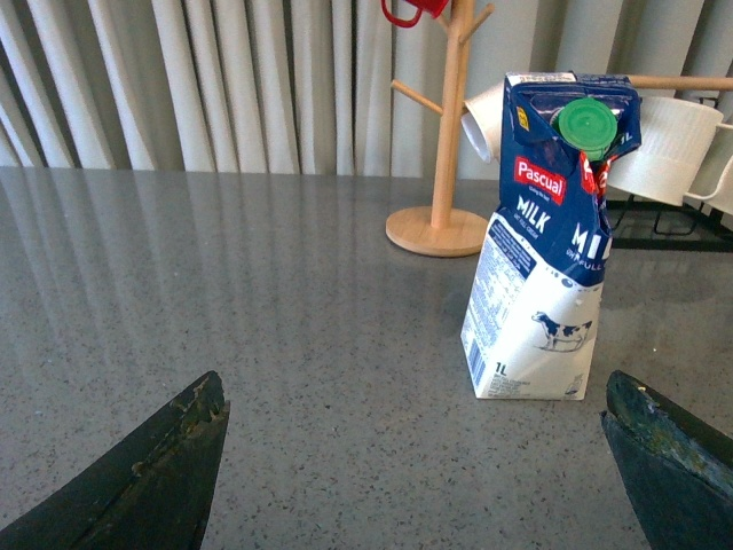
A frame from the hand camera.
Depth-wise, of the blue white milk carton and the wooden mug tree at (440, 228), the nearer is the blue white milk carton.
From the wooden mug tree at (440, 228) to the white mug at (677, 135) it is 25.0 centimeters.
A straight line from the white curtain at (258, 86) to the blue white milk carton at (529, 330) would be 58.3 centimeters long.
